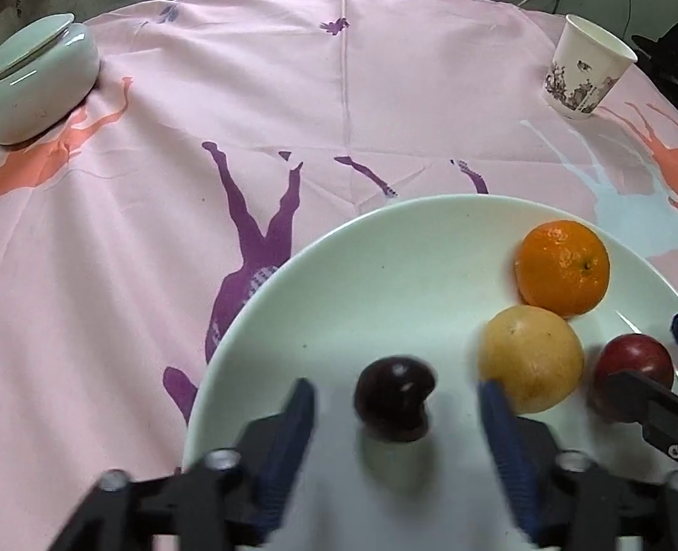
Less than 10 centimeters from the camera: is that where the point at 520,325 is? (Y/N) N
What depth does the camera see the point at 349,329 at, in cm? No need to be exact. Roughly 16 centimeters.
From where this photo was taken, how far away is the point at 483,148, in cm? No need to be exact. I'd estimate 25 centimeters.
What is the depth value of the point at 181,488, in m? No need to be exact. It's roughly 0.07 meters from the lens.
